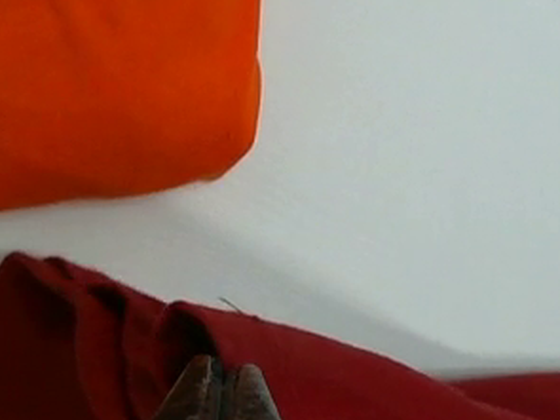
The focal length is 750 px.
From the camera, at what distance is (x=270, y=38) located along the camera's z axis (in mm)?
311

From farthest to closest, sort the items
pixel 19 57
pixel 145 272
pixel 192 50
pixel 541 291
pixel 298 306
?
1. pixel 541 291
2. pixel 298 306
3. pixel 145 272
4. pixel 192 50
5. pixel 19 57

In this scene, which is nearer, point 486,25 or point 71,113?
point 71,113

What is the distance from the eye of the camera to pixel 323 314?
12.38 inches

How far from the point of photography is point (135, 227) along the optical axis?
271 millimetres

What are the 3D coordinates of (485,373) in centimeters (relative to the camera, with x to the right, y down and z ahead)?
(10.2, 8.1, 36.6)

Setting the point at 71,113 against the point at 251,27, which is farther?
the point at 251,27

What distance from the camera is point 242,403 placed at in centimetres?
11.1

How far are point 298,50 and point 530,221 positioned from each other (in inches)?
6.33

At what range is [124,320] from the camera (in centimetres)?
25.3

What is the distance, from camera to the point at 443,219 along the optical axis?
35.7 cm

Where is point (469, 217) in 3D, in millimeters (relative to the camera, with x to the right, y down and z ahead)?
(93, 4, 368)

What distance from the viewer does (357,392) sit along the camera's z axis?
0.313m

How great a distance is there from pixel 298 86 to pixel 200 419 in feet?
0.750

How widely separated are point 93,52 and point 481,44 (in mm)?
232

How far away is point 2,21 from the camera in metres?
0.197

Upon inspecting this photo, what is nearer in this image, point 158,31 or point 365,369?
point 158,31

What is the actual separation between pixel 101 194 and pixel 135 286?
42 mm

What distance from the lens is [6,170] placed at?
21.0 cm

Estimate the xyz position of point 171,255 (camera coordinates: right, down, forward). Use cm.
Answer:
(-4.1, 1.7, 27.9)

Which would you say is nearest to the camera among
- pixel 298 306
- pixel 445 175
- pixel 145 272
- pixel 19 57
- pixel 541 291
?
pixel 19 57

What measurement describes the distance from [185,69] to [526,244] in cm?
23.5

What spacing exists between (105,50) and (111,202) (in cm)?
7.1
